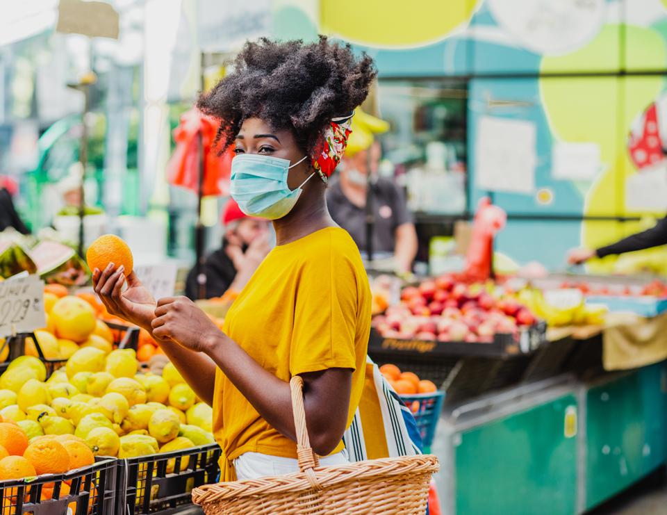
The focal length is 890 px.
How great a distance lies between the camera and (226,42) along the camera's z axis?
7383 millimetres

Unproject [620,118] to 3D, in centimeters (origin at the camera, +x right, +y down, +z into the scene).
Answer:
(305, -148, 947)

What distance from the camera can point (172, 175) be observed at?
5492 mm

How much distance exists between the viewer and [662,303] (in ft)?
19.6

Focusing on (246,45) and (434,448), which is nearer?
(246,45)

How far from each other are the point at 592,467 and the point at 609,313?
1044 mm

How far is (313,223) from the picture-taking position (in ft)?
6.15

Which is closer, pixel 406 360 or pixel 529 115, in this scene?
pixel 406 360

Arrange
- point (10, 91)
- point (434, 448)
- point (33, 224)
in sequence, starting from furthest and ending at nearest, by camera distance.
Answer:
1. point (10, 91)
2. point (33, 224)
3. point (434, 448)

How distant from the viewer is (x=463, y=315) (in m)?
4.58

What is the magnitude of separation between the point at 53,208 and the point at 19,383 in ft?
28.8

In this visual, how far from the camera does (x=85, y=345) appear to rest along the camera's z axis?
291cm

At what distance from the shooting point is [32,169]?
1396 cm

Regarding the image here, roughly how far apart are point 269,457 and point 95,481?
400 millimetres

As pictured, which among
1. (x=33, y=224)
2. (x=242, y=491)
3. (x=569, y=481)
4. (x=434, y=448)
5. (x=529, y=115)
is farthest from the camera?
(x=33, y=224)

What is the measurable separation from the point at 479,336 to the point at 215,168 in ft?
7.05

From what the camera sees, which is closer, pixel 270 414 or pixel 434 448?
pixel 270 414

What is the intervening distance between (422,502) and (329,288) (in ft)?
1.63

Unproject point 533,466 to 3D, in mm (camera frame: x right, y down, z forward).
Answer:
(1001, 1044, 4465)

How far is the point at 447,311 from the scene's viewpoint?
4570 millimetres

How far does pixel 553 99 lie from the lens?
9633 mm

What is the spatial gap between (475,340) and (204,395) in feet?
7.16

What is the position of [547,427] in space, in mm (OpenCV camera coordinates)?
(1109, 880, 4625)
